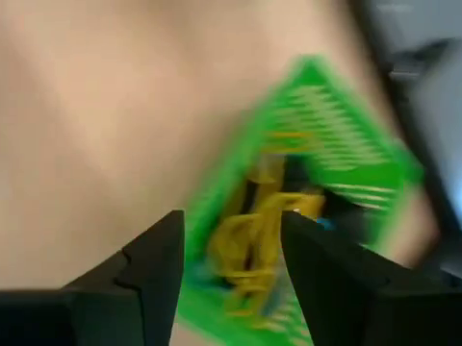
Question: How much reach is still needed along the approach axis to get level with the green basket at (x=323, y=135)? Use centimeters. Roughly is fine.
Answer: 11cm

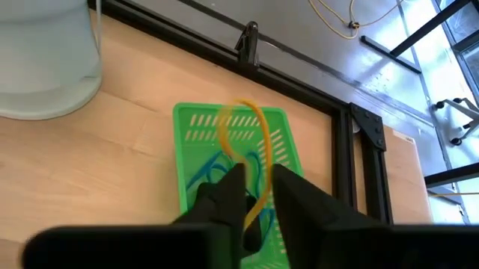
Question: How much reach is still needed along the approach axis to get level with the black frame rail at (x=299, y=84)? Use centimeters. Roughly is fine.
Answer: 24cm

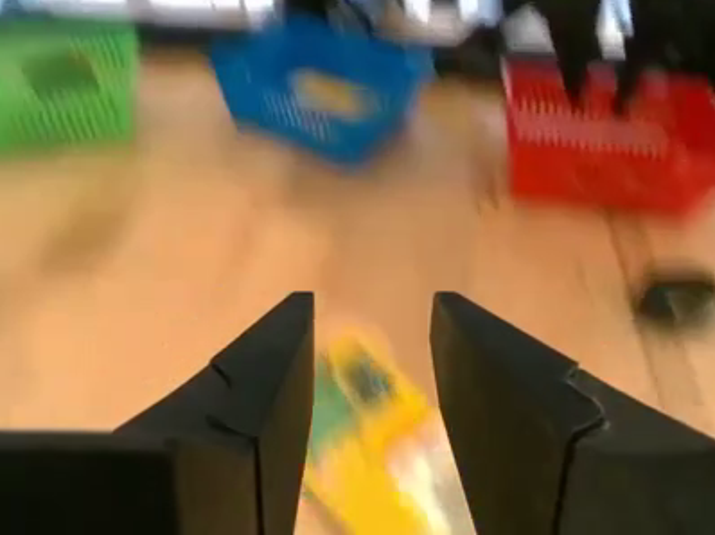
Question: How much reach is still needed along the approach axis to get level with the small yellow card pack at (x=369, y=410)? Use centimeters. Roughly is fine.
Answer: 14cm

